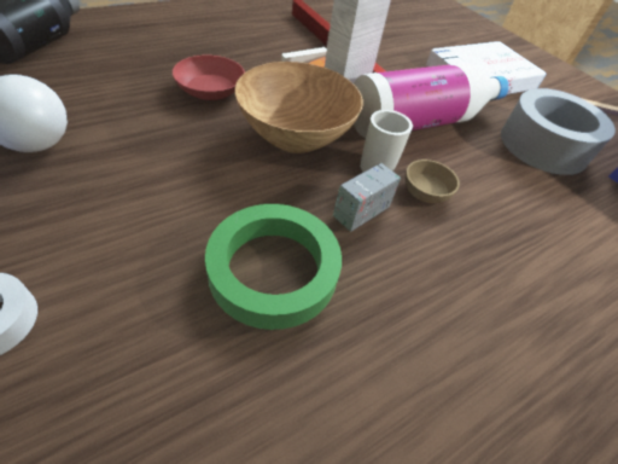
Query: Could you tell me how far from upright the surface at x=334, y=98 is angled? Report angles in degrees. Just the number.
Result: 32
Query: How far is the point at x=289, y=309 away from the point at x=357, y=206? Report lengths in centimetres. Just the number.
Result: 11.4
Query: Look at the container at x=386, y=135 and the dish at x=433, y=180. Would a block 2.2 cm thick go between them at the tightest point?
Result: no
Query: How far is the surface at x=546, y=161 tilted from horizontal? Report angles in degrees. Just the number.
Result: 90
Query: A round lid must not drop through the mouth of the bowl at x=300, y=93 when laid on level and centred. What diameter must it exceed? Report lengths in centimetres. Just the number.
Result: 13.1
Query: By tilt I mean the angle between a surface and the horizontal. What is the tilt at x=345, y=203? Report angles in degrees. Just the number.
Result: 90
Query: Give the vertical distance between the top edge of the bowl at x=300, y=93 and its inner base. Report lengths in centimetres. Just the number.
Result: 5.0
